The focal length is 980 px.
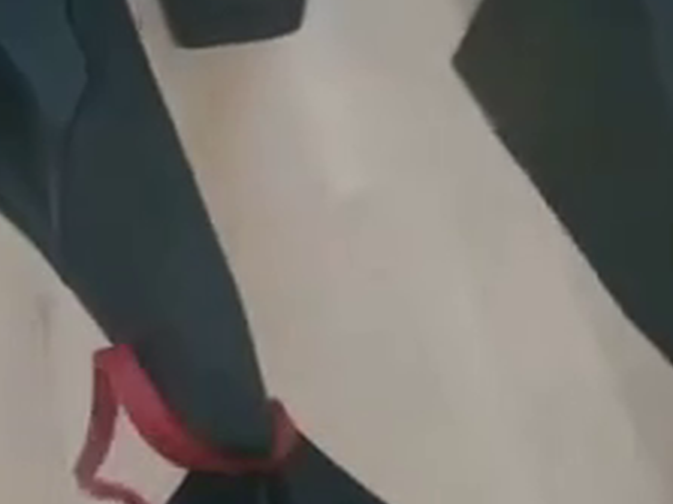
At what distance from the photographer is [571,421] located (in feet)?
1.411

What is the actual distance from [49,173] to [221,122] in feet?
1.394

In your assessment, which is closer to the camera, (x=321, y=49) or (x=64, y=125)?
(x=64, y=125)

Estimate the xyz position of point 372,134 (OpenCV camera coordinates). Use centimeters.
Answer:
(1.5, -5.8, 51.4)

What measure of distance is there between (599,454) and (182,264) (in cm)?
35.7

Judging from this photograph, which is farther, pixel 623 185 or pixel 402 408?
pixel 402 408

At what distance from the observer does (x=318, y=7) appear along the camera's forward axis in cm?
56.5

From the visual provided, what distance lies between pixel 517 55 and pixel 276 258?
0.336 m

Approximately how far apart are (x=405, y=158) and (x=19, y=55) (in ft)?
1.376

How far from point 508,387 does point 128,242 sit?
36.0 centimetres

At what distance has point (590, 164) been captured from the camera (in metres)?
0.123

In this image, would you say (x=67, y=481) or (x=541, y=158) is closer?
(x=541, y=158)

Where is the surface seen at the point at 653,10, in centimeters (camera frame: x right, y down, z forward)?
(3.2, -2.5, 11.3)

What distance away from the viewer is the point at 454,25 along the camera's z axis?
560 mm

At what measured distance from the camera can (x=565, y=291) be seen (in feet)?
1.532

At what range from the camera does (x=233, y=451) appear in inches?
3.75

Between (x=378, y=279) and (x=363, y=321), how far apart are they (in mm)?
24

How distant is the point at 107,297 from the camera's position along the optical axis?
0.303 feet

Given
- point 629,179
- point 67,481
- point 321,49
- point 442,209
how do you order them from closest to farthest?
point 629,179, point 67,481, point 442,209, point 321,49

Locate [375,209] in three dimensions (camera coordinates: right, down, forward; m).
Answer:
(0.016, -0.020, 0.486)

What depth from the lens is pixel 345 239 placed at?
18.71 inches

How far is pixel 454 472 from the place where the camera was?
0.412 metres

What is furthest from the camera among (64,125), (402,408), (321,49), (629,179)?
(321,49)
